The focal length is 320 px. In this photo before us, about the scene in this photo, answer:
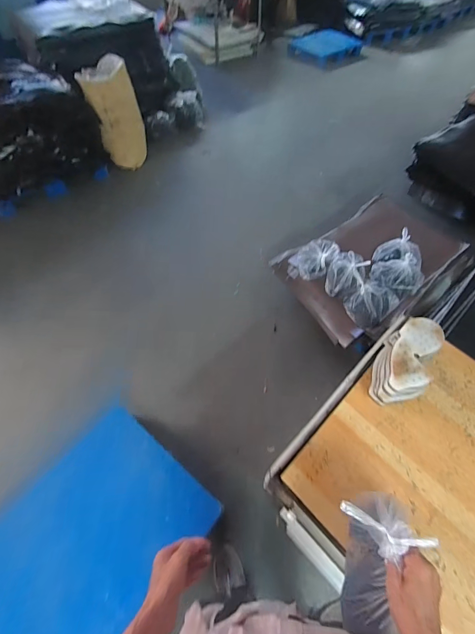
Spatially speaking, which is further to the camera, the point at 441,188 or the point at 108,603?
the point at 441,188

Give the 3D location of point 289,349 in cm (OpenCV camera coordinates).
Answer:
(28.4, 15.7, 167.4)

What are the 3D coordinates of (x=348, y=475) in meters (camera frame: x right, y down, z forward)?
(0.265, 0.364, 0.765)

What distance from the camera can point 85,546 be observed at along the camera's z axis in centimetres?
124.8

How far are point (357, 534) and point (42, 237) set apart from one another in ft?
7.774

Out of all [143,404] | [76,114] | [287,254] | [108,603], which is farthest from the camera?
[76,114]

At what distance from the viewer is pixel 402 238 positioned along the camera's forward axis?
63.19 inches

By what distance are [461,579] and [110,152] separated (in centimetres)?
285.6

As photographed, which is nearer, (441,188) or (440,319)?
(440,319)

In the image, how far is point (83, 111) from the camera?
2.080 meters

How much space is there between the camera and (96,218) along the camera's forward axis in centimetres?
238.7

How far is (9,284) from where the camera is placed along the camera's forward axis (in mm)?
2031

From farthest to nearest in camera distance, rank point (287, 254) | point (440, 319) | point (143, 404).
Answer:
point (287, 254)
point (143, 404)
point (440, 319)

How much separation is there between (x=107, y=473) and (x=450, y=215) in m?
2.658

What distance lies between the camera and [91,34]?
203.4cm

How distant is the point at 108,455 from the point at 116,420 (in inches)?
5.65

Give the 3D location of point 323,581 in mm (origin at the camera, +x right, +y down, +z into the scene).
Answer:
(311, 906, 1183)

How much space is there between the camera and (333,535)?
0.704 meters

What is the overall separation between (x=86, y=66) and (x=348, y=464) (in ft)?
9.408

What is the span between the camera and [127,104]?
2254 mm

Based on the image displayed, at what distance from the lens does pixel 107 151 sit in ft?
7.752

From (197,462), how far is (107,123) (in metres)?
2.312

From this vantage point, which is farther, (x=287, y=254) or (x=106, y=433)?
(x=287, y=254)
